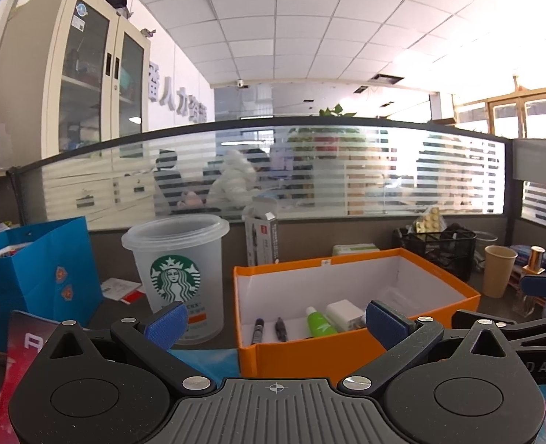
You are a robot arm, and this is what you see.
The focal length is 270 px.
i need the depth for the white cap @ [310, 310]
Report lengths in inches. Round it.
16 in.
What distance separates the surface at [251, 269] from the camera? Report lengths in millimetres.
401 mm.
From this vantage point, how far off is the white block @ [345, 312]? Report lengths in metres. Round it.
0.37 m.
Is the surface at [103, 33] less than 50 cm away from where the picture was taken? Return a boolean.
False
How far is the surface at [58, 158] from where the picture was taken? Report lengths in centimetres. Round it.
57 cm.
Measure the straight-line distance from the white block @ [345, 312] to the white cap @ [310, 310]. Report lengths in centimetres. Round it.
6 cm.
